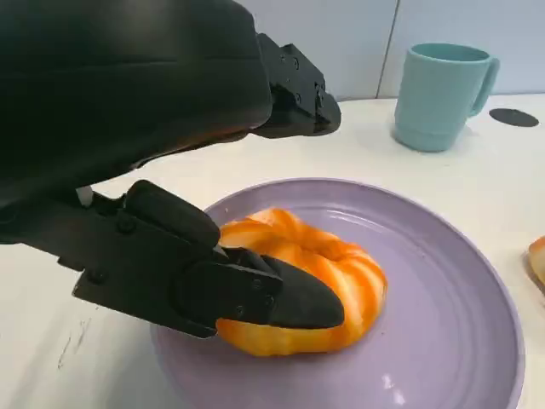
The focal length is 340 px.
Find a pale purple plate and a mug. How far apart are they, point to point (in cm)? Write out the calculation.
Pale purple plate: at (444, 345), depth ≈ 18.7 cm
Mug: at (449, 78), depth ≈ 30.0 cm
Offset in the image plane ≈ 20.3 cm
Depth offset = 30.0 - 18.7 = 11.3 cm
Total distance = √(offset in the image plane² + depth offset²) = √(20.3² + 11.3²) = 23.2 cm
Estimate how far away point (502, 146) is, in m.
0.372
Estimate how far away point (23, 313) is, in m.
0.209
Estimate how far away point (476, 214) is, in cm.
28.6
